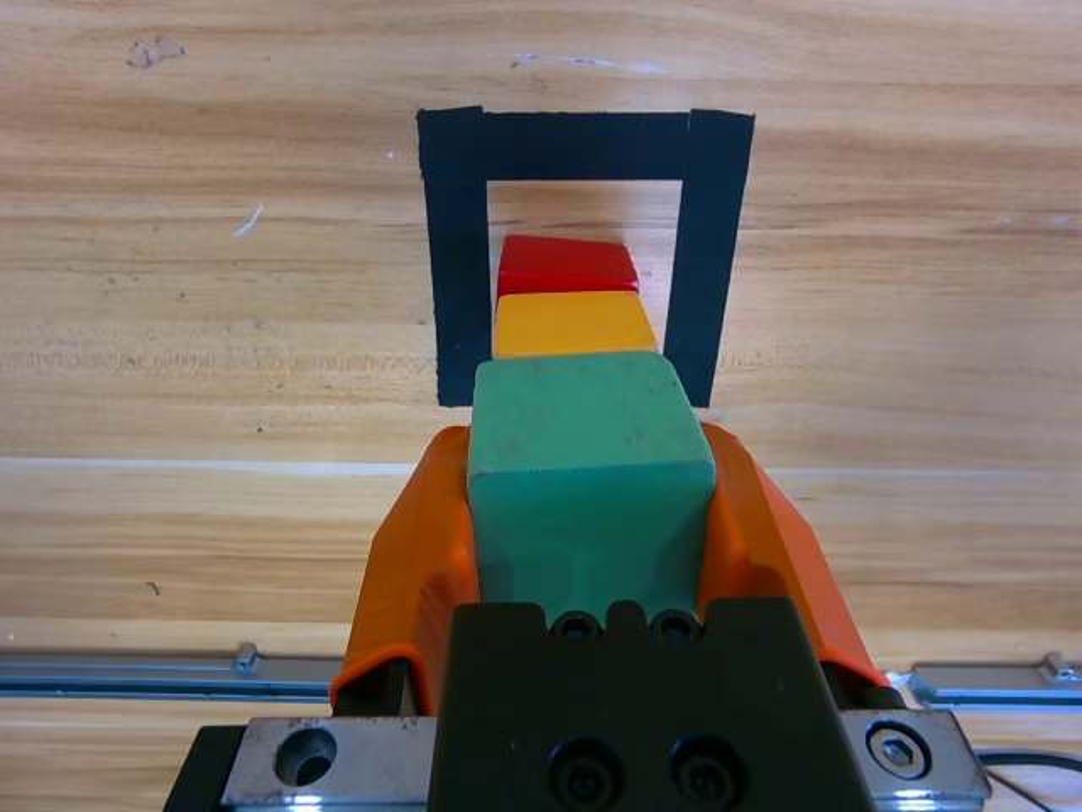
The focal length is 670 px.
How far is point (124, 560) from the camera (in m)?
0.294
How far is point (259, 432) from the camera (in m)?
0.260
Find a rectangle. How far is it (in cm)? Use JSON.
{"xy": [710, 219], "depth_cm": 21.7}
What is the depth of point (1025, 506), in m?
0.275
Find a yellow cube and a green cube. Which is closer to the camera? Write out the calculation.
Yellow cube: pixel (575, 322), depth ~ 16.0 cm
Green cube: pixel (582, 457), depth ~ 11.2 cm
Depths: 11.2 < 16.0
Closer to the camera: green cube
